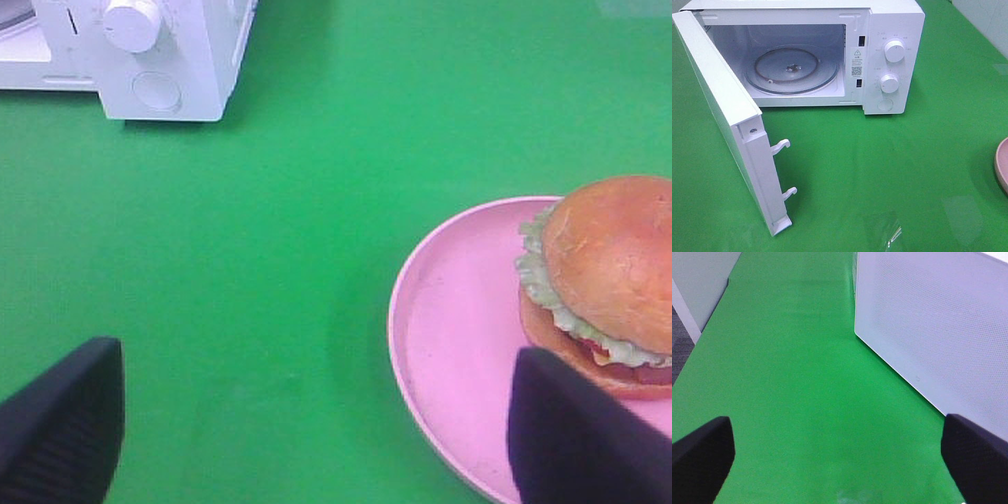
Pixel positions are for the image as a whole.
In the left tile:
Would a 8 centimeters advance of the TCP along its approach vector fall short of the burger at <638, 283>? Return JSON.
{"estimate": true}
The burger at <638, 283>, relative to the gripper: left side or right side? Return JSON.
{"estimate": "right"}
